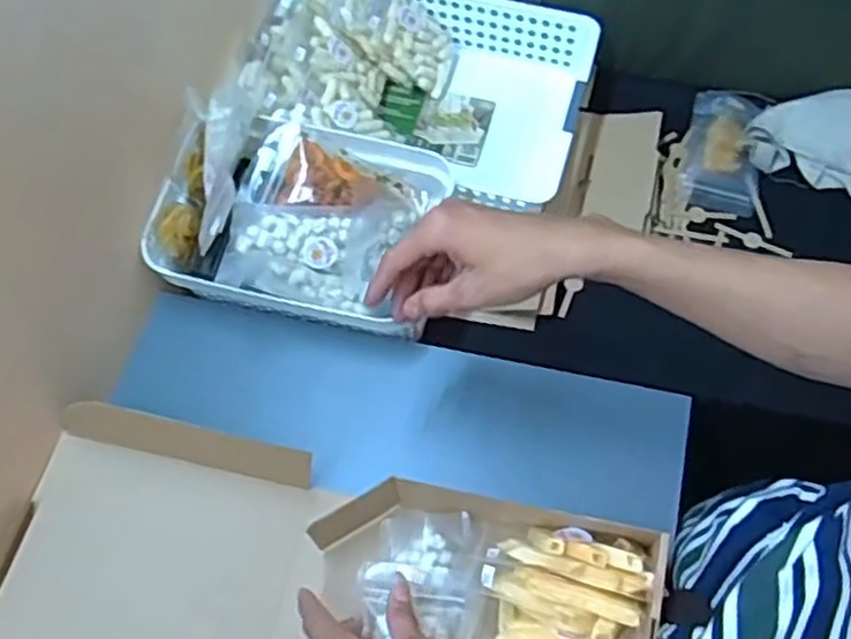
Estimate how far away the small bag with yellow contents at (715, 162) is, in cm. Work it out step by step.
Edge pixels: (723, 90), (716, 212)
Actual span ≈ 13.9 cm
Apparent span = √((723 − 716)² + (212 − 90)²) = 122 px
Focal length ≈ 780 px
Depth = focal length × actual span / apparent span = 780 × 13.9 / 122 = 88.9 cm
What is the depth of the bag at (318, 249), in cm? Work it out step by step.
Edge pixels: (234, 207), (396, 242)
Actual span ≈ 14.7 cm
Apparent span = √((396 − 234)² + (242 − 207)²) = 166 px
Depth = focal length × actual span / apparent span = 780 × 14.7 / 166 = 69.1 cm
